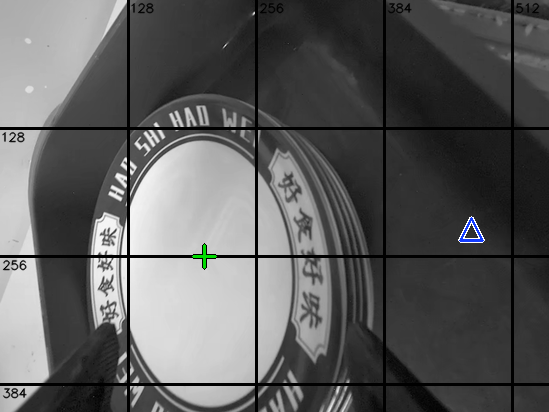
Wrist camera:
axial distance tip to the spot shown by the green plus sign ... 6.3 cm
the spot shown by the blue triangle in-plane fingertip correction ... Right by 10.3 cm and up by 1.0 cm
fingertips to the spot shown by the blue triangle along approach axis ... 3.8 cm
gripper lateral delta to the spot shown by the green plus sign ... Left by 1.4 cm
